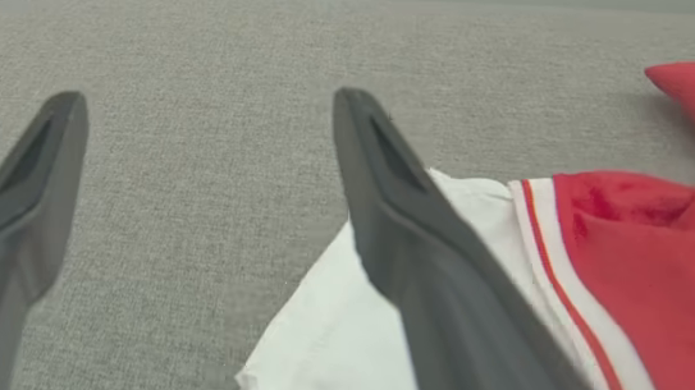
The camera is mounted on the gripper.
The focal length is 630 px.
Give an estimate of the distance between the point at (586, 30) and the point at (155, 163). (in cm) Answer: 27.5
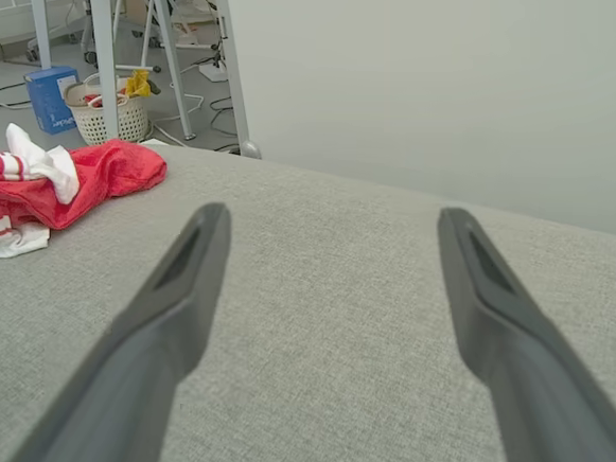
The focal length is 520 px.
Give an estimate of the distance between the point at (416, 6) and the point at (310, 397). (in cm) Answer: 49.2
